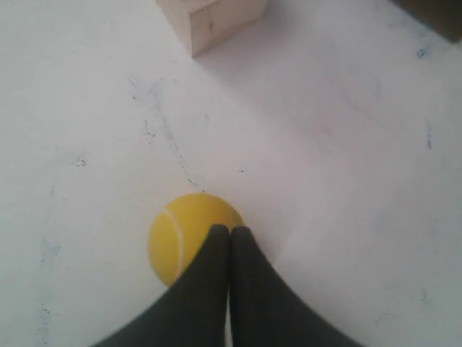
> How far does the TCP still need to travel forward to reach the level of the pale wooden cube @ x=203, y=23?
13 cm
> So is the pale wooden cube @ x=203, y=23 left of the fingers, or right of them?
Left
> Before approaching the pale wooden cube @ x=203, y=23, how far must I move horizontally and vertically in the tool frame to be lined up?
Left 1 cm, up 7 cm
